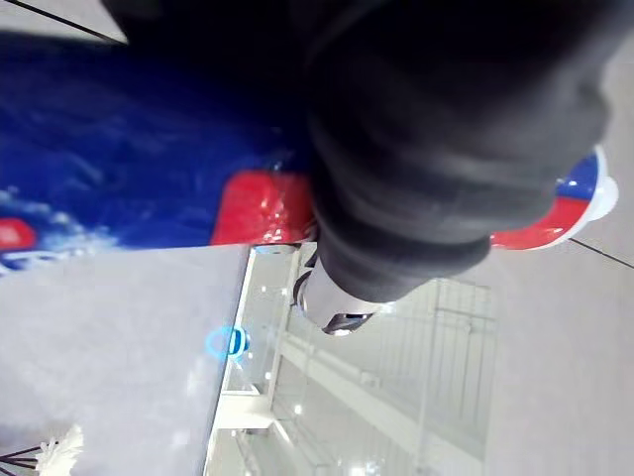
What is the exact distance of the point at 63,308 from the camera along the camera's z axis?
35.0 cm

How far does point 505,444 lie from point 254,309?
54.3 cm

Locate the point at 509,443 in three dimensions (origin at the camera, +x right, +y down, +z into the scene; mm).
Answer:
(352, 372, 573)

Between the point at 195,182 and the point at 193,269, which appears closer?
the point at 195,182

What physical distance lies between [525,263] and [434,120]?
2.287 feet

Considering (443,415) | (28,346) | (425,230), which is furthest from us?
(443,415)

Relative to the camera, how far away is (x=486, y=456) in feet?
1.860

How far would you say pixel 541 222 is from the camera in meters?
0.083

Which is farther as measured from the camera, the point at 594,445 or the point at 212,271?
the point at 594,445

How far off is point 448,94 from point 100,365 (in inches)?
18.18

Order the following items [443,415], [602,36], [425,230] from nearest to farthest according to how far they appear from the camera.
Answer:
[602,36] → [425,230] → [443,415]

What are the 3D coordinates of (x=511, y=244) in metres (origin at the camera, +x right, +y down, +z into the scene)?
(0.059, -0.002, 0.094)

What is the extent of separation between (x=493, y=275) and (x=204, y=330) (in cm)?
53.6

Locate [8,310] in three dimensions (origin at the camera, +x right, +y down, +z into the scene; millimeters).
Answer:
(-355, 68, 328)

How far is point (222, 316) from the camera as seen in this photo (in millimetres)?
427

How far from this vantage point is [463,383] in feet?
1.994

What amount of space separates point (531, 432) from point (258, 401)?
1.823 feet

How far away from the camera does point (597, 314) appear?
69.8cm

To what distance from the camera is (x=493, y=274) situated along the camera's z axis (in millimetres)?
593

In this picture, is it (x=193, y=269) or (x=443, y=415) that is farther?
(x=443, y=415)

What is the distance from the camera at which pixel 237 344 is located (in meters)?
0.436

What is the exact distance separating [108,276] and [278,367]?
26.5 cm

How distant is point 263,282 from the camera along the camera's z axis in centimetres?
45.3
